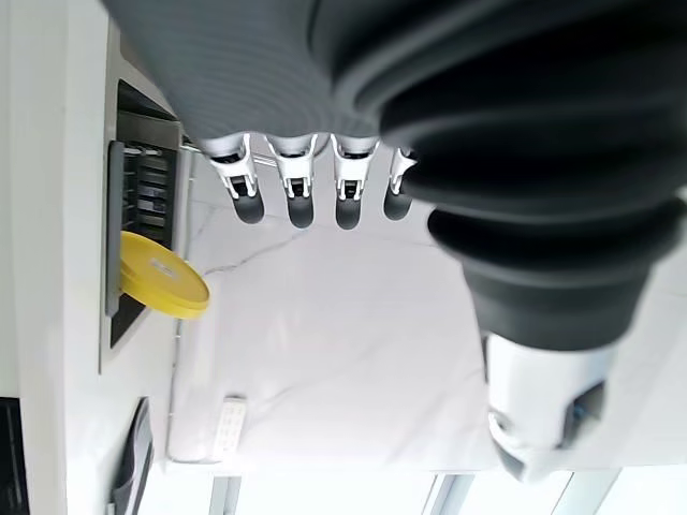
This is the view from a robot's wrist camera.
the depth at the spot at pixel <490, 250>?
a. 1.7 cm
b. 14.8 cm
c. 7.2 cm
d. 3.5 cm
c
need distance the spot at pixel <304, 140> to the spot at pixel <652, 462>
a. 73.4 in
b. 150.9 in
a
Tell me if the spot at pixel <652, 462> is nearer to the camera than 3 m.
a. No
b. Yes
b
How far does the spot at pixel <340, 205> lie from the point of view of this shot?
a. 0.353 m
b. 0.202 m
b
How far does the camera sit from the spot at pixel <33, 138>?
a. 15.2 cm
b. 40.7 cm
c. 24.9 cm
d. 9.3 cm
c
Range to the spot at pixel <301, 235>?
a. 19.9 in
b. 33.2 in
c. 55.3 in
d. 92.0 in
b
